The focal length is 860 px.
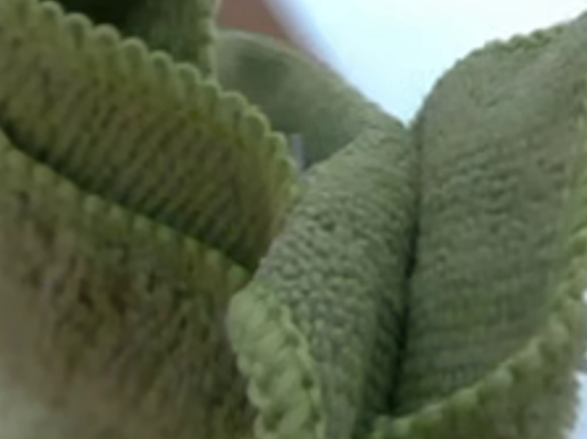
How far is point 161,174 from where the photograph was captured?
0.108 m

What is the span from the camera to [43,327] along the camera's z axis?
0.112 meters

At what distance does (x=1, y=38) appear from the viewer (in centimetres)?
10.4

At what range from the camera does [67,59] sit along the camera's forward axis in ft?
0.338

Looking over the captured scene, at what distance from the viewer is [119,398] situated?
11.1 centimetres

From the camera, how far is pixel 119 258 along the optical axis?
10.7cm

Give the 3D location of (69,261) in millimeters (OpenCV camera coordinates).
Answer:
(-28, 5, 108)

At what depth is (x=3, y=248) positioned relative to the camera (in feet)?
0.361

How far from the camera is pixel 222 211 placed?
0.110 metres

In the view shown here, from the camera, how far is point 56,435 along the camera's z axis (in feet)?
0.378

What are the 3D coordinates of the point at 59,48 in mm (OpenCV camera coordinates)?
(-28, -20, 103)

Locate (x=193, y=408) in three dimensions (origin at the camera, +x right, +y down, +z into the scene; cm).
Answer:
(-1.3, 2.4, 10.9)

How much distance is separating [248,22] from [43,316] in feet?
0.894
